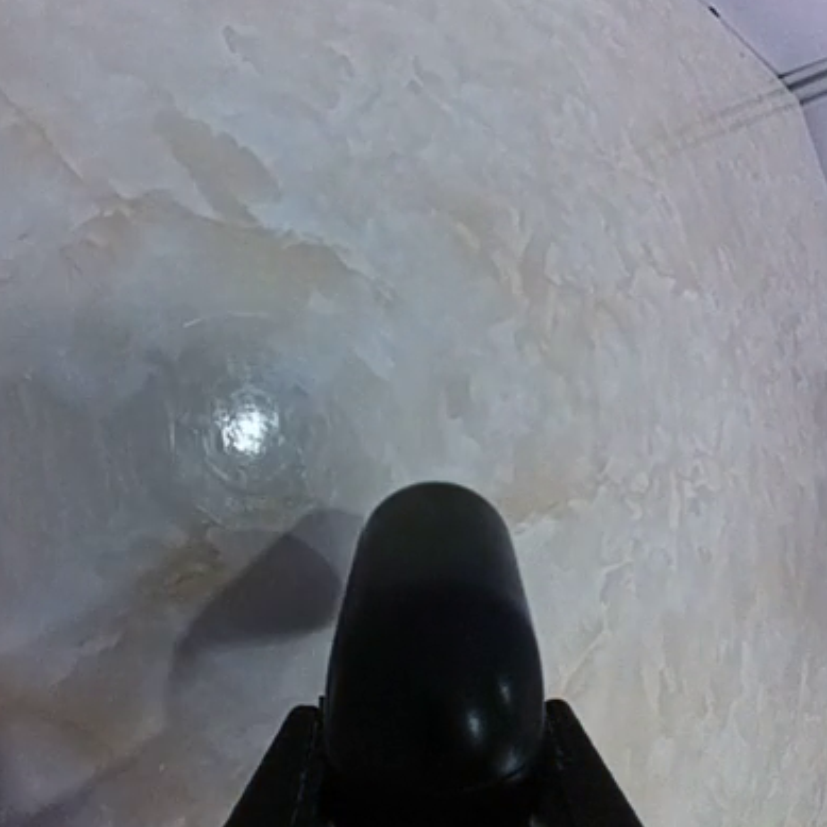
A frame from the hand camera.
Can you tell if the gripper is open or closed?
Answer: It isn't clear, as only one dark rounded part shows at the bottom and no gap between fingers can be seen.
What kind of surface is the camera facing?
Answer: It faces a pale, mottled, marble-like surface with a slight sheen and a curved edge.
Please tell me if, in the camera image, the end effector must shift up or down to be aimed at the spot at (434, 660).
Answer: I'd say up.
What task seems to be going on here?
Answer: Unclear; no object is being handled
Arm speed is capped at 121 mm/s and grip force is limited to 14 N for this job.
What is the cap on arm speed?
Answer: 121 mm/s
